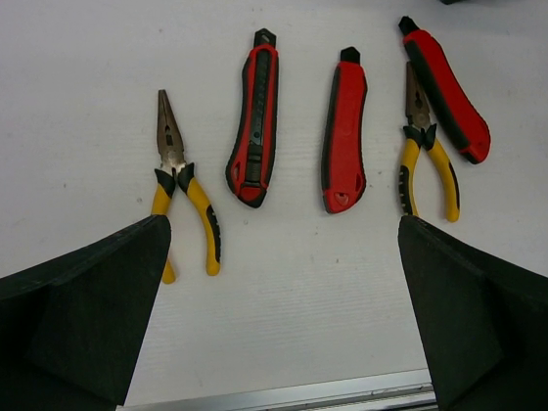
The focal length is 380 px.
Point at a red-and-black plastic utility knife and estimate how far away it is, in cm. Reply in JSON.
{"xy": [251, 163], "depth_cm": 32.3}
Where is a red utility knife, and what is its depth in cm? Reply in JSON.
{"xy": [342, 160], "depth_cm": 33.7}
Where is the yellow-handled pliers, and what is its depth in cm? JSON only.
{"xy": [174, 170], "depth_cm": 32.0}
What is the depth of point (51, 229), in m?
0.309
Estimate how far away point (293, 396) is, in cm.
33.2
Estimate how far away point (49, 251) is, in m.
0.307
